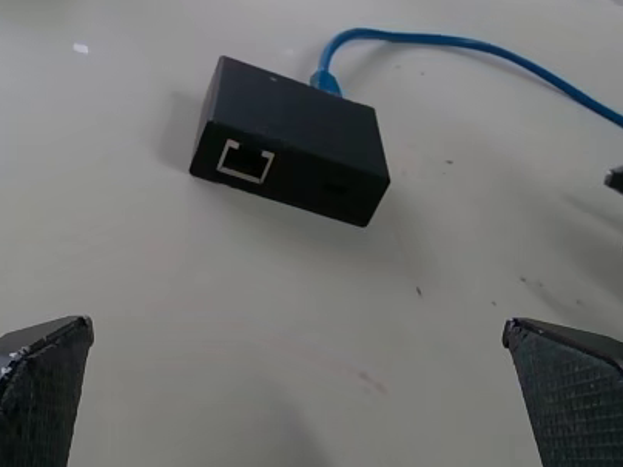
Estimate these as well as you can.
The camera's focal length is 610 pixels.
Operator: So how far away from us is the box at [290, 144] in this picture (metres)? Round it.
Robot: 0.18 m
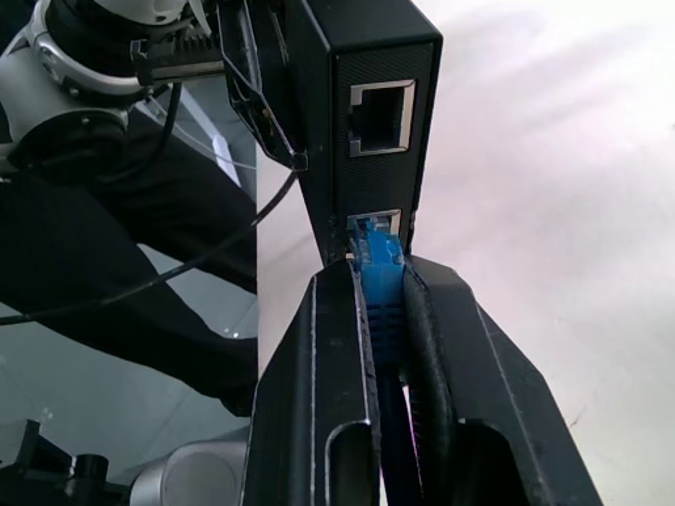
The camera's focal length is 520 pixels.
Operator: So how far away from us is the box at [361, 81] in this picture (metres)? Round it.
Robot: 0.08 m
